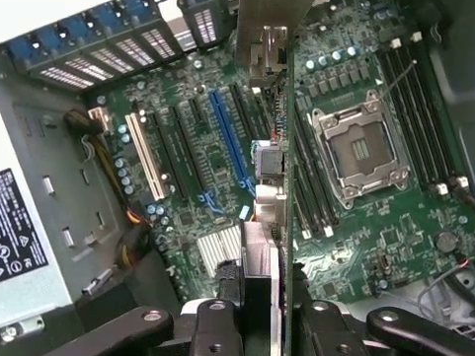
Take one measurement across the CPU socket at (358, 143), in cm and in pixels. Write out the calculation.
Physical span ≈ 8.4 cm
Edge pixels: (347, 108), (375, 191)
Span in the image = √((375 - 347)² + (191 - 108)²) = 88 px
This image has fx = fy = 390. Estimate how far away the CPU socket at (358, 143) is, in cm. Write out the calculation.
Distance from the camera = focal length × physical span / span in the image = 390 × 8.4 / 88 = 37.2 cm
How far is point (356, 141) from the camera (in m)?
0.374
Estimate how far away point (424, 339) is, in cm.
9.1
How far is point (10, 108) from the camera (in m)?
0.249
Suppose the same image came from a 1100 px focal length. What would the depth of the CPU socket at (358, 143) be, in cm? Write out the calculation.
Distance from the camera = focal length × physical span / span in the image = 1100 × 8.4 / 88 = 105.0 cm
